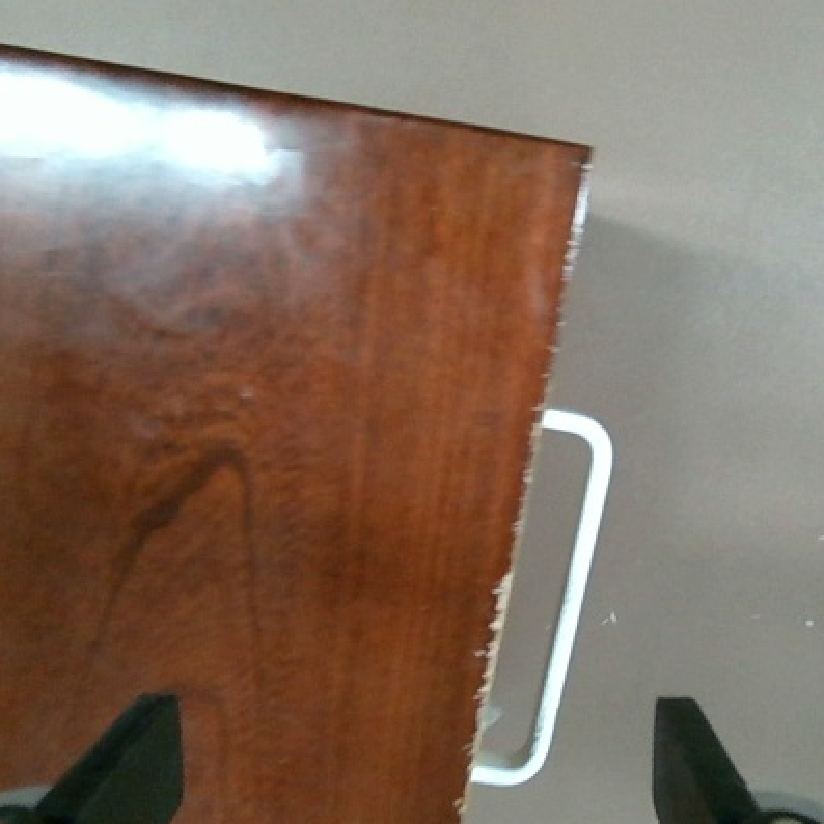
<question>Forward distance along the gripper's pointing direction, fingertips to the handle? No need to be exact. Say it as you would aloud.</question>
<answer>Eighteen centimetres</answer>
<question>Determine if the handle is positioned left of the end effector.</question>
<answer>No</answer>
